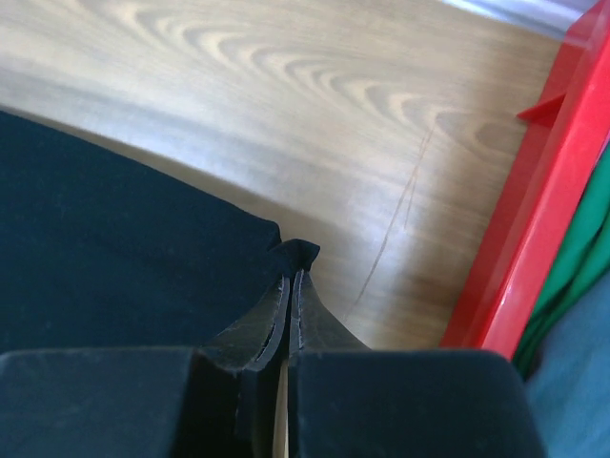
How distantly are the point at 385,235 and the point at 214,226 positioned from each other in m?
0.096

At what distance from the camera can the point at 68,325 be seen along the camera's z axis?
21.8 cm

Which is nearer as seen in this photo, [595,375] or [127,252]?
[595,375]

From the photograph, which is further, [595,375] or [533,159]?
[533,159]

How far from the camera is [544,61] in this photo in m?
0.201

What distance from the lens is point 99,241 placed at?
0.220 meters

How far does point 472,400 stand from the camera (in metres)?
0.031

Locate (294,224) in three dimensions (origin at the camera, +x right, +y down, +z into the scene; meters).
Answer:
(-0.007, -0.004, 0.215)

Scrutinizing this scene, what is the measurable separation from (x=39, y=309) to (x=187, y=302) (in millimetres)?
90

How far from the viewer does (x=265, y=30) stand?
0.210 m

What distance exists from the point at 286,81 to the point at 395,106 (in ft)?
0.204

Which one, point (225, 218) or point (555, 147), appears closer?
point (555, 147)

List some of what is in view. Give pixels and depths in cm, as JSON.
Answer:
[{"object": "green t-shirt", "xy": [581, 239], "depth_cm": 14.8}]

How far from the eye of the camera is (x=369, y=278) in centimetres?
21.4

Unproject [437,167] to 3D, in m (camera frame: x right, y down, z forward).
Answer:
(0.072, -0.036, 0.208)

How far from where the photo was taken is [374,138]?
0.688 ft

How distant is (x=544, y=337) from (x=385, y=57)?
158 mm

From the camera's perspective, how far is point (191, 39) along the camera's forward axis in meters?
0.213
